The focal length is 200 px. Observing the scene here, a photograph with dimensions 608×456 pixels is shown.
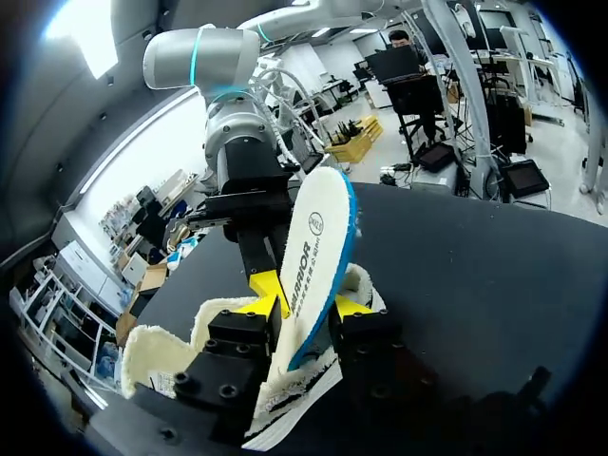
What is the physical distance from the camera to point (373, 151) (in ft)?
7.117

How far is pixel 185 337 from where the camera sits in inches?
10.40

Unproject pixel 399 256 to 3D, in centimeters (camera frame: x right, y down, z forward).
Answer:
(10.1, 3.6, 19.9)

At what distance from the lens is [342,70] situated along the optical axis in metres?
5.276

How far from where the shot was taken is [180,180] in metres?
3.657

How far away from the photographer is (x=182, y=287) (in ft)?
1.325

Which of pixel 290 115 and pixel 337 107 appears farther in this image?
pixel 337 107

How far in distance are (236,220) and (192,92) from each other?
16.585 feet

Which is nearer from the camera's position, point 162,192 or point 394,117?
point 394,117

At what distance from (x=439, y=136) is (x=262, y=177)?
2.250 metres

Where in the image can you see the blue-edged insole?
(319,247)

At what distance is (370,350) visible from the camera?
2.57 inches

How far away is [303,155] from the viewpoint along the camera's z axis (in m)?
1.902

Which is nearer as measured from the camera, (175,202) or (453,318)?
(453,318)

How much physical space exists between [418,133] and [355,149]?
0.776 meters

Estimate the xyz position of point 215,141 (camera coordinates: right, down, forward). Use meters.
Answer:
(-0.108, -0.098, 0.208)

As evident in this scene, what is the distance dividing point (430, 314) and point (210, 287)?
36.0 centimetres

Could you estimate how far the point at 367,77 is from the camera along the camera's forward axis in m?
4.875
